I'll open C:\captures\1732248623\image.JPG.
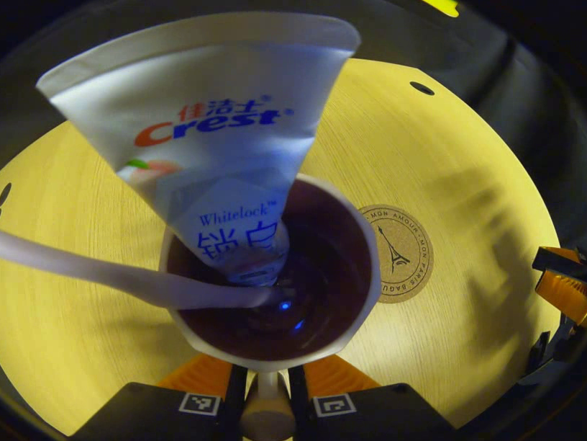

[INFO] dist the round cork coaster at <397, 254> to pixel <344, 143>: 5.3 inches
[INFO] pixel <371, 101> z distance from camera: 10.6 inches
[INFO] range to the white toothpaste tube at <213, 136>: 1.7 inches
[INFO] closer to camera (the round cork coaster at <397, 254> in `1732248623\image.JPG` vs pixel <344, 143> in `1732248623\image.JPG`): the round cork coaster at <397, 254> in `1732248623\image.JPG`
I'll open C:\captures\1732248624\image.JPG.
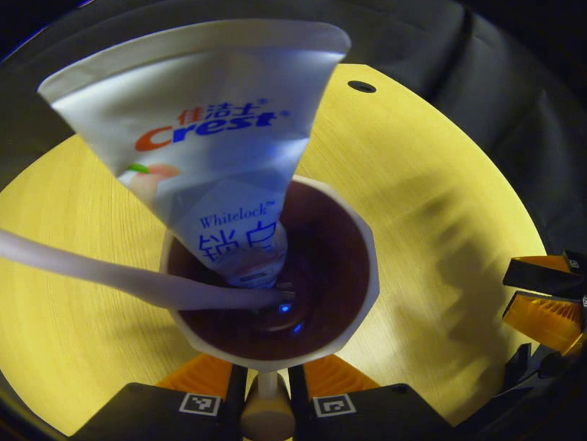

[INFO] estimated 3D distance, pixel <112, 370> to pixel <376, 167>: 14.1 inches
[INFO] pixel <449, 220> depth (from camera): 8.6 inches
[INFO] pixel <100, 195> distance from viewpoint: 7.7 inches
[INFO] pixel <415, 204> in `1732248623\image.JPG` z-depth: 8.1 inches
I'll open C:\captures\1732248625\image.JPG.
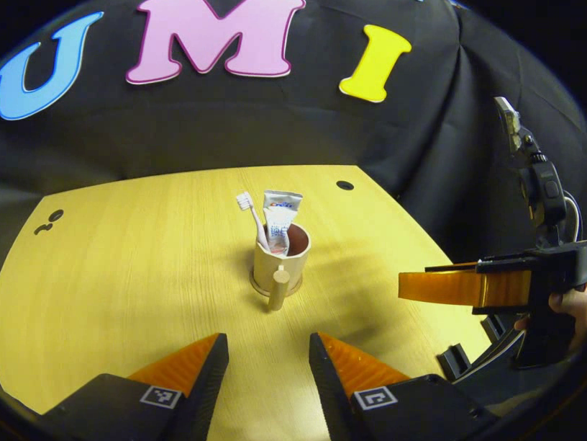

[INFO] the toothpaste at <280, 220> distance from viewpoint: 12.1 inches
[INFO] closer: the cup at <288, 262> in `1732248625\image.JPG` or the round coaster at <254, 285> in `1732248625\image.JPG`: the cup
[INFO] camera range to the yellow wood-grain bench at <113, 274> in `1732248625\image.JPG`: 11.8 inches
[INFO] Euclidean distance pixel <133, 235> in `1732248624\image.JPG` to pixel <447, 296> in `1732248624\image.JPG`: 12.4 inches
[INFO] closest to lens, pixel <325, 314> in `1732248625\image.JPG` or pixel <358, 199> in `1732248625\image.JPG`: pixel <325, 314> in `1732248625\image.JPG`
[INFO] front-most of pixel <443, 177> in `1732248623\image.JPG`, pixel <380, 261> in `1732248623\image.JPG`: pixel <380, 261> in `1732248623\image.JPG`
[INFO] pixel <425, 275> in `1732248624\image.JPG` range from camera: 7.4 inches
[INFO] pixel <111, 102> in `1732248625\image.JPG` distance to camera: 12.8 inches
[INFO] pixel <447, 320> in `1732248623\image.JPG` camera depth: 6.4 inches
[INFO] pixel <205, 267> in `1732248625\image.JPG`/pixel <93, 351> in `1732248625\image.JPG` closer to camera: pixel <93, 351> in `1732248625\image.JPG`
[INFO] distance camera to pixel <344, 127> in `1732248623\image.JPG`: 9.3 inches
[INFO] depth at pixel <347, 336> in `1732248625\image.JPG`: 11.8 inches
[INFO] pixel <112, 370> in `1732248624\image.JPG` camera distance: 4.5 inches
